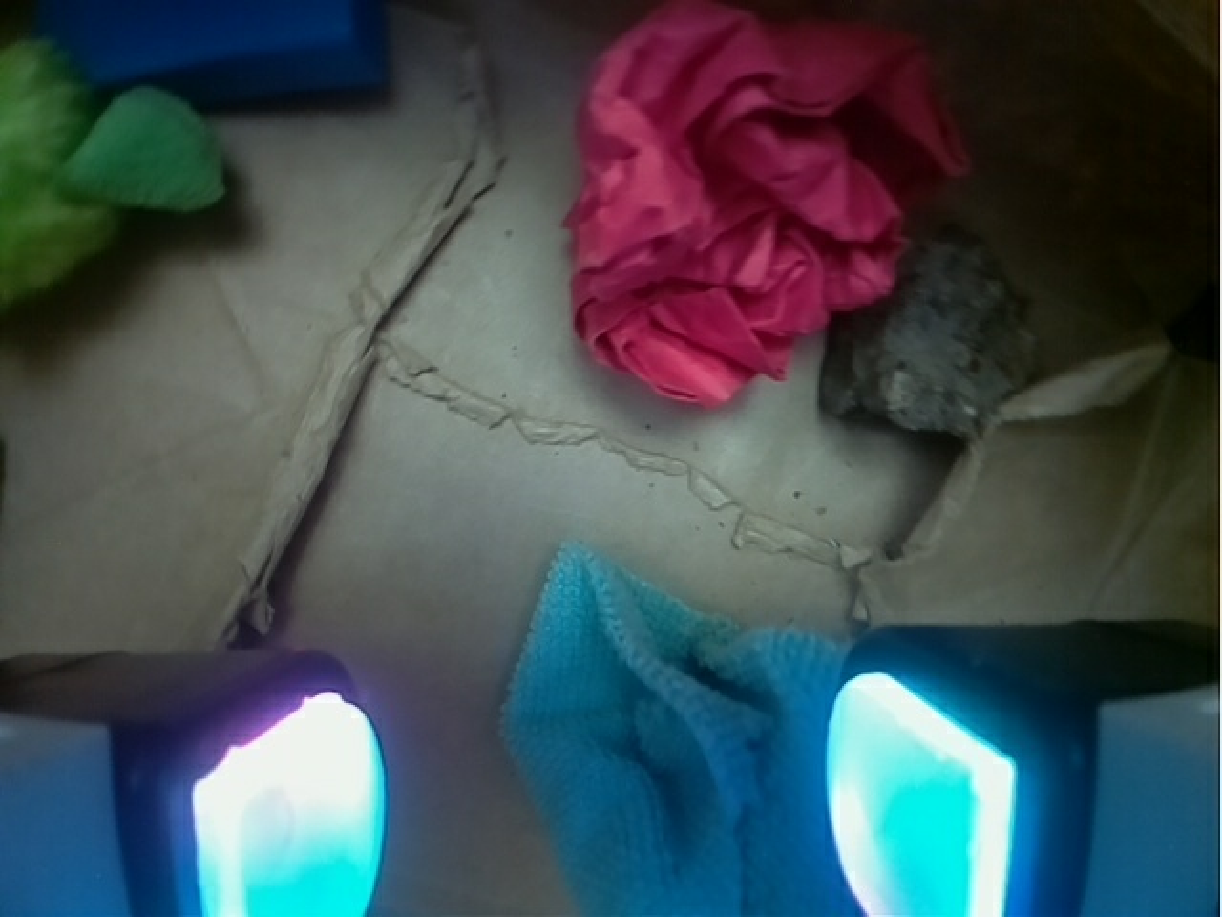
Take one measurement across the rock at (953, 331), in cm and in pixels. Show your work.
Physical size ≈ 3.3 cm
Opposite edges: (865, 413), (1007, 282)
Size in the image = √((1007 - 865)² + (413 - 282)²) = 193 px
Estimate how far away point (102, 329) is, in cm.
11.0
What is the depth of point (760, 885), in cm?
7.7
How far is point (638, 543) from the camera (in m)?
0.12
